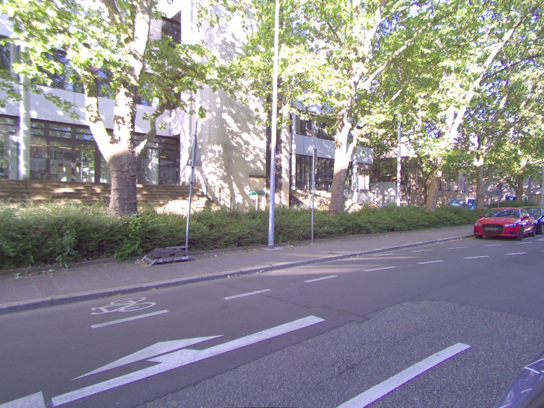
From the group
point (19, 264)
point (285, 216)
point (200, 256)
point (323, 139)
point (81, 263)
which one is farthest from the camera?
point (323, 139)

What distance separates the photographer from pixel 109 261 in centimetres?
753

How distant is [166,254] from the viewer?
25.8ft

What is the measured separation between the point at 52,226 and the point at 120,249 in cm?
147

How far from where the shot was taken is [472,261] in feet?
29.3

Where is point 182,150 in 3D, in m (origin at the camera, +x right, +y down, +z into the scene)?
(-5.52, -3.15, 20.51)

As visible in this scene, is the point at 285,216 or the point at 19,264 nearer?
the point at 19,264

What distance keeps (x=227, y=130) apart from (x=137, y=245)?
485 inches

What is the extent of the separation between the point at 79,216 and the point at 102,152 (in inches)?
71.3

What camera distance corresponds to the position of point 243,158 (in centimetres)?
1989

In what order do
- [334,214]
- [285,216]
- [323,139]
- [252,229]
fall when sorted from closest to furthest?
[252,229] < [285,216] < [334,214] < [323,139]

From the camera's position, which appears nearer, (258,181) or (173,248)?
(173,248)

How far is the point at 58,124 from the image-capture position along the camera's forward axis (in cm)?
2158

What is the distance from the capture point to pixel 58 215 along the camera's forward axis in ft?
23.3

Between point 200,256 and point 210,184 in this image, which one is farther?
point 210,184

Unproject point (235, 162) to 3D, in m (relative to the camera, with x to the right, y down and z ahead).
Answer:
(-2.11, -2.35, 19.55)

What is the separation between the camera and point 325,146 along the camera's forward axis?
1264 inches

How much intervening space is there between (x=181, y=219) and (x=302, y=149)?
21.6 metres

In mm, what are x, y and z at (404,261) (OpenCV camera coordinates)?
(3480, 1449, 8998)

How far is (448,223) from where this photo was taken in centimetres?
1977

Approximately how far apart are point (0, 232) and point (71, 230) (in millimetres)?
1172

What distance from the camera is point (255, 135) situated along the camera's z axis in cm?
2051

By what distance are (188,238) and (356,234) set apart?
7.41 meters
